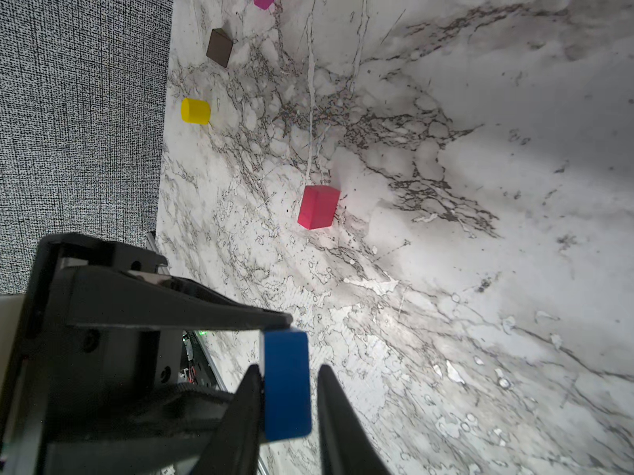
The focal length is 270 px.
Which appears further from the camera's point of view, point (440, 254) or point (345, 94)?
point (345, 94)

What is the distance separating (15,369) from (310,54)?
0.26 metres

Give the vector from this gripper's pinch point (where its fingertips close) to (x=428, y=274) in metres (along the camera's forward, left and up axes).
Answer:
(0.089, -0.083, 0.025)

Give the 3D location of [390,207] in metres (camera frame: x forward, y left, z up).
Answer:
(0.196, -0.051, 0.021)

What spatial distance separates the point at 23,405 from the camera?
0.270 ft

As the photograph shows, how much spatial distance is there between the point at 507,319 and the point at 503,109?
106 mm

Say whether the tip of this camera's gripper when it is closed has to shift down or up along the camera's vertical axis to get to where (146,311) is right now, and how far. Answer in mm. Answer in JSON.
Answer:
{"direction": "up", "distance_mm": 21}

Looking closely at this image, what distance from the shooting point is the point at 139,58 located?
0.46 meters

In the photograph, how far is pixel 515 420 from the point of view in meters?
0.16

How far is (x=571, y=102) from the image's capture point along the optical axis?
132mm

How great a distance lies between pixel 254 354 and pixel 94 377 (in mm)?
264

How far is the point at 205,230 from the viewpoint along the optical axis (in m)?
0.41

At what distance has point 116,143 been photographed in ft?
1.66

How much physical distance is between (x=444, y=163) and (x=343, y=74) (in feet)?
0.34

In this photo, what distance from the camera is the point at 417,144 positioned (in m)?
0.18

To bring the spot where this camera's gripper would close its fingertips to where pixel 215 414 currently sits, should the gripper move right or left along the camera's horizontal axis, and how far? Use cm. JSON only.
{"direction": "left", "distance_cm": 2.8}

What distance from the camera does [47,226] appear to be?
1.623ft

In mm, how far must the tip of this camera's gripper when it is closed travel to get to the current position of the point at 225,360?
362

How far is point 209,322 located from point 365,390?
0.18 metres

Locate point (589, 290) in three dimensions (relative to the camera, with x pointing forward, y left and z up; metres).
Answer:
(0.137, -0.124, -0.023)

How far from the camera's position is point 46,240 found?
0.321 feet

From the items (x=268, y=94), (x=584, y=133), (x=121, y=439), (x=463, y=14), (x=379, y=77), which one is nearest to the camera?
(x=121, y=439)

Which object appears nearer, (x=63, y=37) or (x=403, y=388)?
(x=403, y=388)

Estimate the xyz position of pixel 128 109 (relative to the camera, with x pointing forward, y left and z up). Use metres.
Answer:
(0.493, 0.381, 0.243)

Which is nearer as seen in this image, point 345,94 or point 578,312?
point 578,312

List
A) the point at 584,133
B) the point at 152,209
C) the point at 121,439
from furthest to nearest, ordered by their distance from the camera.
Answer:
the point at 152,209 → the point at 584,133 → the point at 121,439

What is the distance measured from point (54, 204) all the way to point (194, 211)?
1.088ft
